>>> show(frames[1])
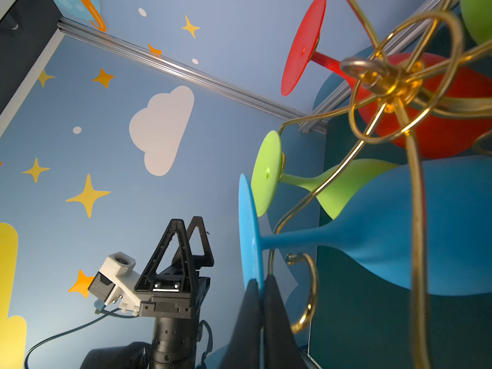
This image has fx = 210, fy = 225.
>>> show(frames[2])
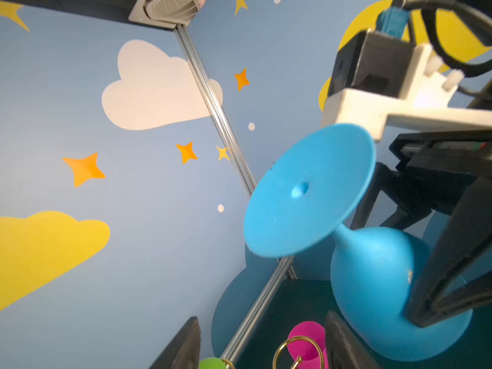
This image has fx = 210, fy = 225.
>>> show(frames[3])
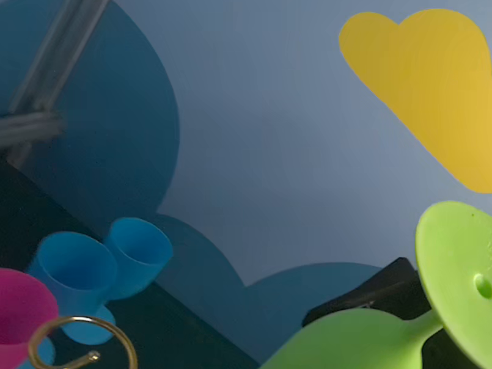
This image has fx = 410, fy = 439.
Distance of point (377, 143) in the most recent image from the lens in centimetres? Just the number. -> 65.9
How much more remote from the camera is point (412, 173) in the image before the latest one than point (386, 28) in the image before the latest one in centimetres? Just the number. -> 4.2
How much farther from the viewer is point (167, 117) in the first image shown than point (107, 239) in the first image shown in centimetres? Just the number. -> 9.4
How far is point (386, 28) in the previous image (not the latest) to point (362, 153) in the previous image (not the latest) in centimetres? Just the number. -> 7.3
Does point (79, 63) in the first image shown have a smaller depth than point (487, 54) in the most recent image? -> no
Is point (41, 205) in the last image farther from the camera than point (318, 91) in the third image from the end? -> yes
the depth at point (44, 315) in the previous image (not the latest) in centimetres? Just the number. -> 35.4
